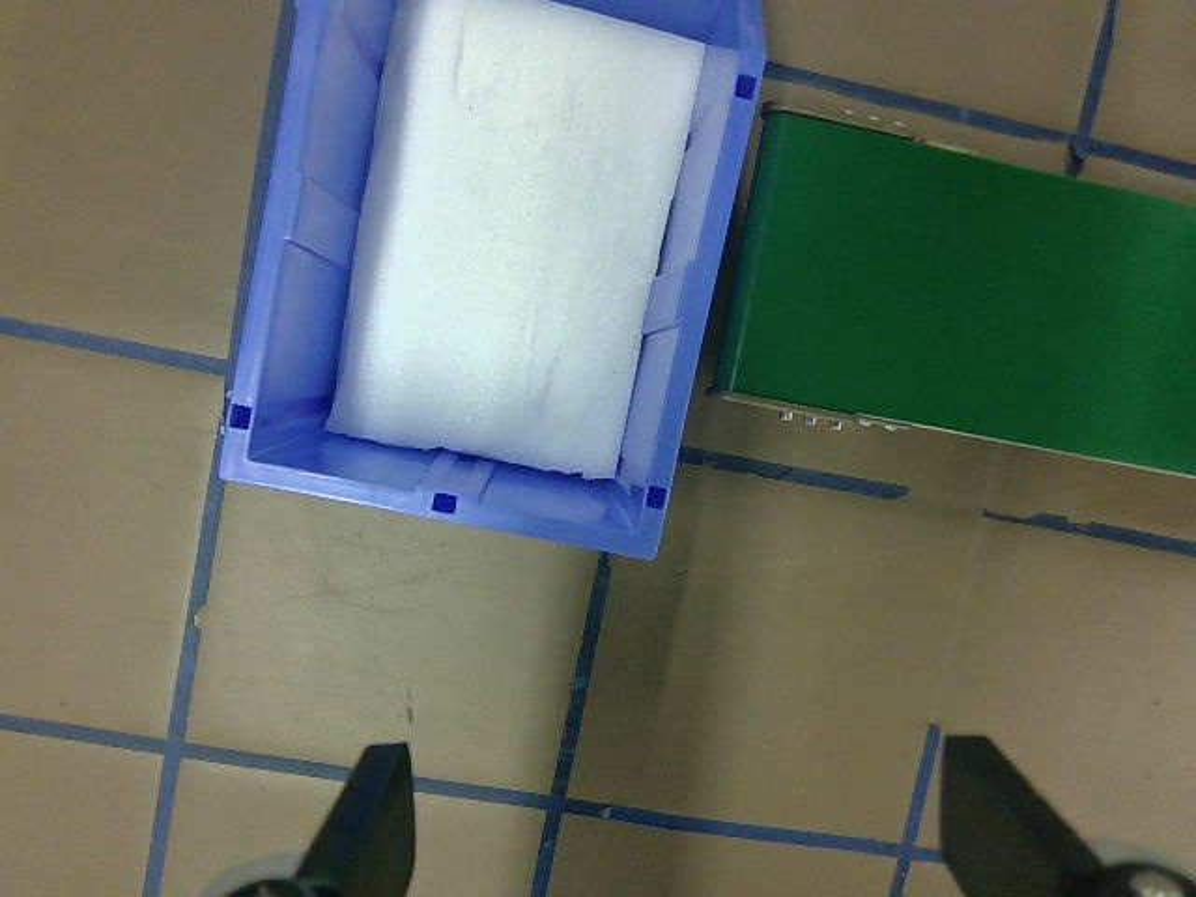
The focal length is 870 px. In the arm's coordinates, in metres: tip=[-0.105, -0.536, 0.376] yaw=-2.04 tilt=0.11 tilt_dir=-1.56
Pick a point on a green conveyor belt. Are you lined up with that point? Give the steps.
Green conveyor belt: at (924, 284)
Going straight down, the gripper lands at: (584, 545)
Offset right in the image ≈ 0.193 m
Offset up in the image ≈ 0.125 m
Image right, in the arm's axes = (cos(yaw), sin(yaw)) = (cos(-2.04), sin(-2.04)) = (-0.452, -0.892)
Image up, in the arm's axes = (-sin(yaw), cos(yaw)) = (0.892, -0.452)
Move = offset right * image right + offset up * image up = 0.193 * (-0.452, -0.892) + 0.125 * (0.892, -0.452) = (0.024, -0.229) m
New position = tip + move = (-0.105, -0.536) + (0.024, -0.229) = (-0.081, -0.765) m
Distance to move = sqrt(0.024^2 + (-0.229)^2) = 0.230 m
Lined up (within 0.02 m)? 0.230 >= 0.02, so no
